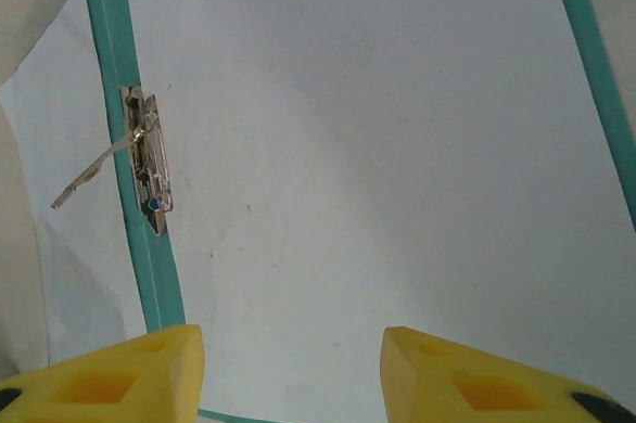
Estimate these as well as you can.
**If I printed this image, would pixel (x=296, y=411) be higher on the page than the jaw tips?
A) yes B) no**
B

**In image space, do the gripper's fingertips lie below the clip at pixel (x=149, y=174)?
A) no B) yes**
B

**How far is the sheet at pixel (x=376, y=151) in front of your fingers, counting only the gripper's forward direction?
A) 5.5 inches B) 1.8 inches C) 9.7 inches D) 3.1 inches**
D

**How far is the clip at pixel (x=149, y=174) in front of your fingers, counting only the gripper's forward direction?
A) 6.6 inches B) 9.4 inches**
A

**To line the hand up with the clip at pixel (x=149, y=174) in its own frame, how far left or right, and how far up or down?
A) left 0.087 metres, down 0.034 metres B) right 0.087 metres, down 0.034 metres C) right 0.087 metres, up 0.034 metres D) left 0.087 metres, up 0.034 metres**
A

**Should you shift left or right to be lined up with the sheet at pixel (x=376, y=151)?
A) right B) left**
A

